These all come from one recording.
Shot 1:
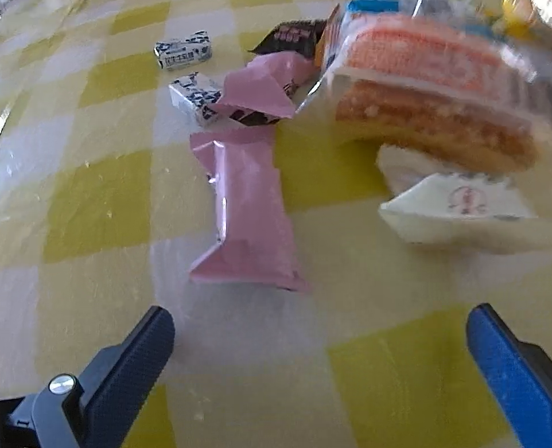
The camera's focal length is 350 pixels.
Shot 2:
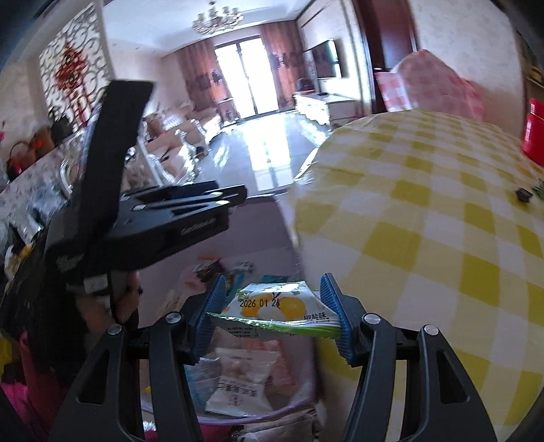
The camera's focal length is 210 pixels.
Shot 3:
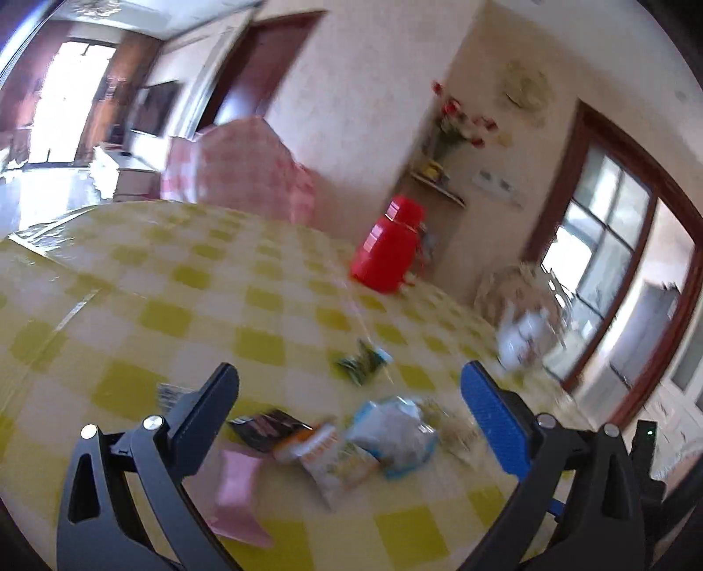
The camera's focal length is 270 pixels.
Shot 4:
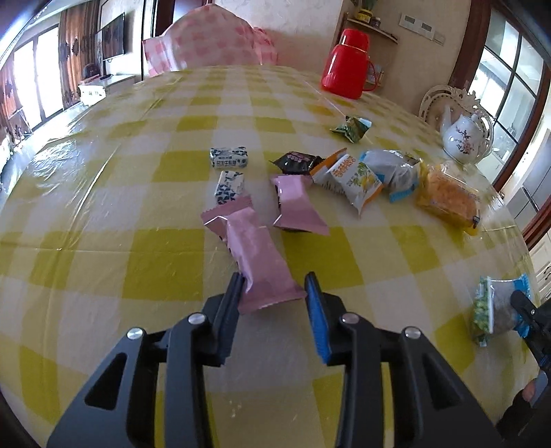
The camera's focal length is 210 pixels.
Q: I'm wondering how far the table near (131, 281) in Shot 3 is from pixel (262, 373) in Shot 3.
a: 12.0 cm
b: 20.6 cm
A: b
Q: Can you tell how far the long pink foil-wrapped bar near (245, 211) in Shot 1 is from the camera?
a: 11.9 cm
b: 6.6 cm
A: a
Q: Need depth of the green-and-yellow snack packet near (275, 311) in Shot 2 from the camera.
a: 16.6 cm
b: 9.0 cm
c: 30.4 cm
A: b
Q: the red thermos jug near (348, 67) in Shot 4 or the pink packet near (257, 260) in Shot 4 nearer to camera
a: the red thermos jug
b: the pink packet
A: b
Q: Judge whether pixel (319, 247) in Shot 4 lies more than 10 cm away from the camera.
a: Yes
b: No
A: a
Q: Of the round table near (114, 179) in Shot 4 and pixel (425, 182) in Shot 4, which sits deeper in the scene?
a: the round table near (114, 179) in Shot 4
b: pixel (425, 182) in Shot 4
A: b
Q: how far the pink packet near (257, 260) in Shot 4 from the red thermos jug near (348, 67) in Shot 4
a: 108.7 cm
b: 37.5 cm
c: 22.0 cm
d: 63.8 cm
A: d
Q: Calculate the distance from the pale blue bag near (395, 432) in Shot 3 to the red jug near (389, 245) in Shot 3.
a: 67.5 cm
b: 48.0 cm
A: b
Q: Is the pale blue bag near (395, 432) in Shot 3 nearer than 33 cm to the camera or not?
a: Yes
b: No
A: a
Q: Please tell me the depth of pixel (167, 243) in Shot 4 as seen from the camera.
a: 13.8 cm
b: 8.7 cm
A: a
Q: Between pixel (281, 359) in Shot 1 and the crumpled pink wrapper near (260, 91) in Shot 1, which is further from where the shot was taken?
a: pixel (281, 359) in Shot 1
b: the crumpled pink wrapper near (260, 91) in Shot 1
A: b
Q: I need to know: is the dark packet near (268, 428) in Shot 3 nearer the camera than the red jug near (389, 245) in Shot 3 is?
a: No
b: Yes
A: b
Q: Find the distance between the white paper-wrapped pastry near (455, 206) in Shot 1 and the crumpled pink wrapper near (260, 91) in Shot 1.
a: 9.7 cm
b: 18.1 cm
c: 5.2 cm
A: a
